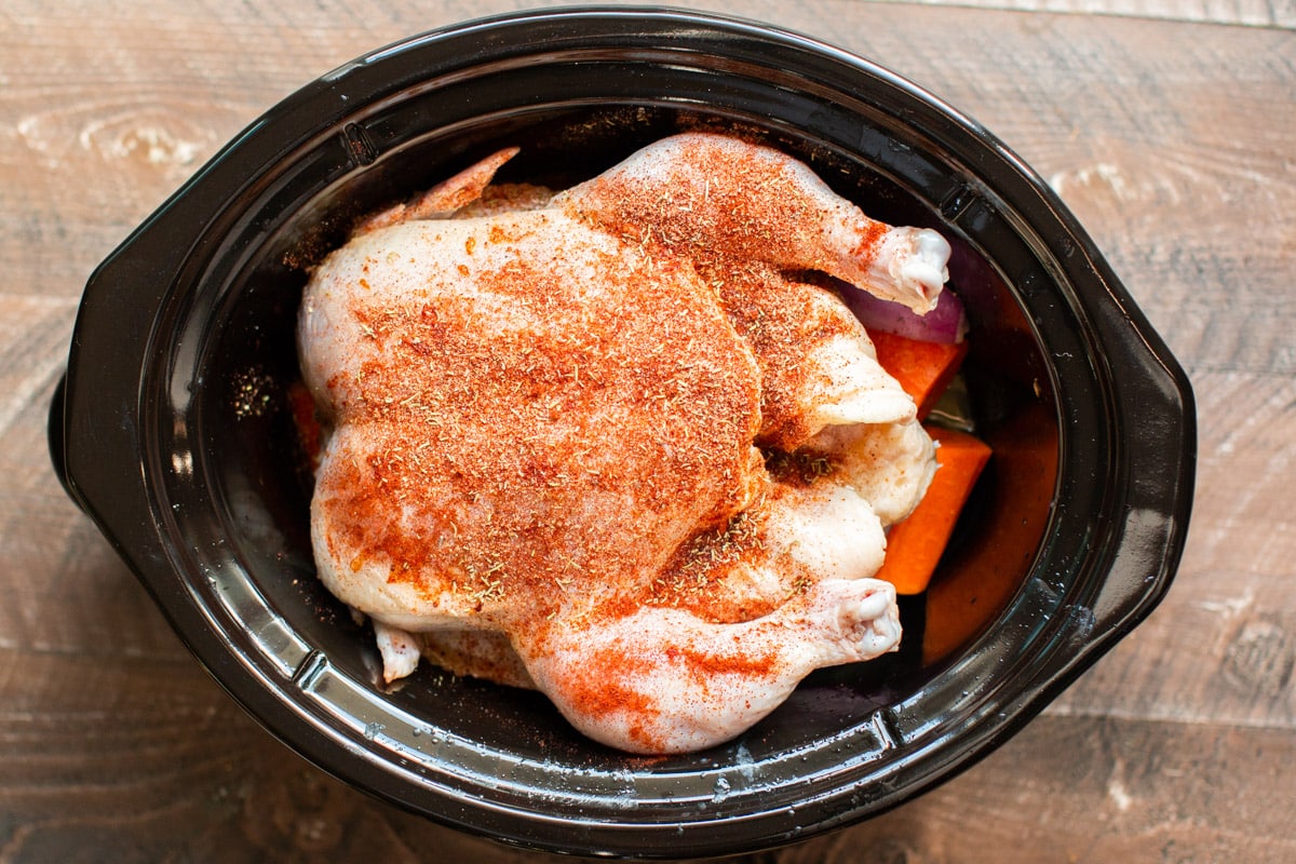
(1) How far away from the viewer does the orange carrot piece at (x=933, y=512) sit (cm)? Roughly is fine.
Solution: 46 cm.
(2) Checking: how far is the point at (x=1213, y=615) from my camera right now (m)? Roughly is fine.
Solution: The camera is 0.52 m from the point at (x=1213, y=615).
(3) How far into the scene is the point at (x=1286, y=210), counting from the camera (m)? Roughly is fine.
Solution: Looks like 0.52 m.
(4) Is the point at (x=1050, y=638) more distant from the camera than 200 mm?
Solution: yep
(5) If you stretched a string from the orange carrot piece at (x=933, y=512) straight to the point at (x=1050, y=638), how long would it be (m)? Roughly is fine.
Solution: Straight line: 0.07 m.
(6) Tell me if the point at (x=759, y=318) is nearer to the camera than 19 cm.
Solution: nope
